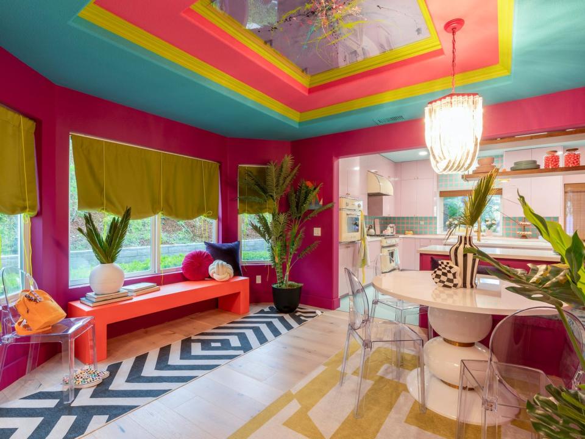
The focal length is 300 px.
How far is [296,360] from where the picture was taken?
2.63 metres

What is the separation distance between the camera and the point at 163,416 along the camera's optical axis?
1.89 m

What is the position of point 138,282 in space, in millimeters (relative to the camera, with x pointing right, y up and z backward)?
(-1705, -696, -3355)

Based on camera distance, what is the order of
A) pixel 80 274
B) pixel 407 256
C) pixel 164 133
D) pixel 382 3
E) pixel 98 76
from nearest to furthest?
pixel 382 3, pixel 98 76, pixel 80 274, pixel 164 133, pixel 407 256

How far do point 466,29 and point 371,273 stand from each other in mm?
4012

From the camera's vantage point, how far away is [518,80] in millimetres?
2570

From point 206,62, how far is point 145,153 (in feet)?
4.52

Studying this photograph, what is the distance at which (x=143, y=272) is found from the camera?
3.49 m

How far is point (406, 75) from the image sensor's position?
2.81m

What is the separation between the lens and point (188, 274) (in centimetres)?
369

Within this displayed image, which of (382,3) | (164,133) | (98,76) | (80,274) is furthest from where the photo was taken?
(164,133)

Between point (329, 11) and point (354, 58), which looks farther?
point (354, 58)

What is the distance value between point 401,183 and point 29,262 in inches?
260

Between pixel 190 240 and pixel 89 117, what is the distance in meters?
1.75

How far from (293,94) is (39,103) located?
7.46ft

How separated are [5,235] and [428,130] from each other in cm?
334

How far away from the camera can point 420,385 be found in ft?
6.61

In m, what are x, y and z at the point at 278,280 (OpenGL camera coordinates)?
(-0.19, -0.81, -4.02)

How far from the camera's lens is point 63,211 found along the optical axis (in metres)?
2.75

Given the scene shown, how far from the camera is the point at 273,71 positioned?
2822mm

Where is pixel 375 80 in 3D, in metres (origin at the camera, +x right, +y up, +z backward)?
(0.79, 1.33, -2.93)

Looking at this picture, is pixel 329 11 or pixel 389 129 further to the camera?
pixel 389 129

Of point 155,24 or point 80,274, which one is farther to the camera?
point 80,274
